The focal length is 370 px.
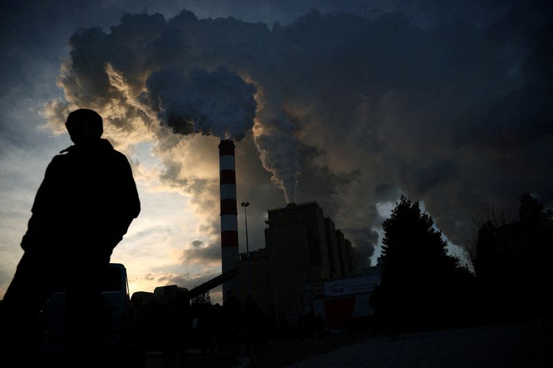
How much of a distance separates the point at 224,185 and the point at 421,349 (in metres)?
36.6

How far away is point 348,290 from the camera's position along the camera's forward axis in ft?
124

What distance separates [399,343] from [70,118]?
6.81 m

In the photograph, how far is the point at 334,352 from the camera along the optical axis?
598cm

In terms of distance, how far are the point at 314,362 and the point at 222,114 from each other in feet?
131

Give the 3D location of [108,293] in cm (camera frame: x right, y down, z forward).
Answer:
(-349, 226, 757)

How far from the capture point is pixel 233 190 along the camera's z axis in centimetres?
4106

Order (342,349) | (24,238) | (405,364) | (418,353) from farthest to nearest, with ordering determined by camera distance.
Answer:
(342,349)
(418,353)
(405,364)
(24,238)

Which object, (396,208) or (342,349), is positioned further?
(396,208)

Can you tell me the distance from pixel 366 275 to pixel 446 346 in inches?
1413

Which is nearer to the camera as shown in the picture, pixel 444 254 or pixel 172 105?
pixel 444 254

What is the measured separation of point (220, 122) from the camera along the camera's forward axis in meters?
42.3

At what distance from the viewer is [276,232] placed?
46.3m

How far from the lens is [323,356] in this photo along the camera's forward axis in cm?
541

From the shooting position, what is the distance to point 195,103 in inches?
1657

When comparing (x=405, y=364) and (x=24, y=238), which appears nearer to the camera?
(x=24, y=238)

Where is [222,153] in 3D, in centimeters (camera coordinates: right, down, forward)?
(-621, -348, 4184)

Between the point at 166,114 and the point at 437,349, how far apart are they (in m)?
41.8

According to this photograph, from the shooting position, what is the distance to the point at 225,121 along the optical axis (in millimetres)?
42469

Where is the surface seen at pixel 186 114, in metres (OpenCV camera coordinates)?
(-10.28, -8.02, 41.97)

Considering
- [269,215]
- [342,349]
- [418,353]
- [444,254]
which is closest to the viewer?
[418,353]

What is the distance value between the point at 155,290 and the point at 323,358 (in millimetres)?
46548

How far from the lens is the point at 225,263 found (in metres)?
41.9
